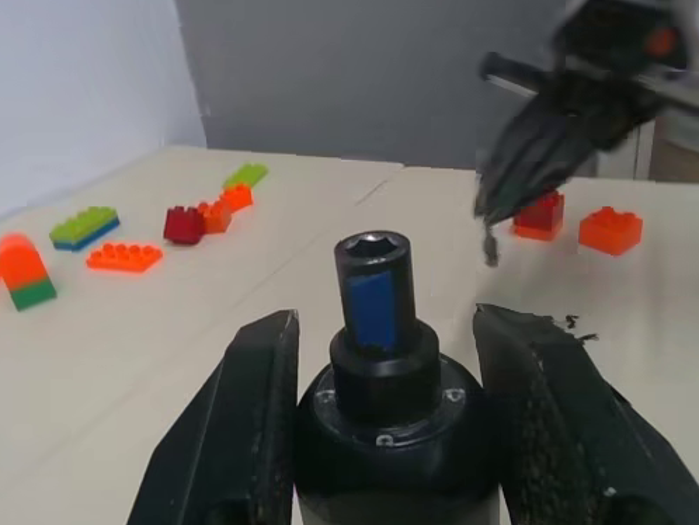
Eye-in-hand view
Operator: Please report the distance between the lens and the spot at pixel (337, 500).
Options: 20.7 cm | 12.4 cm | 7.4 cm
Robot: 7.4 cm
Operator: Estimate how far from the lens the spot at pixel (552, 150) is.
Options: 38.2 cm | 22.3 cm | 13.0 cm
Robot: 22.3 cm
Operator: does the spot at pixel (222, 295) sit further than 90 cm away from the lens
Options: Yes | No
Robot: No
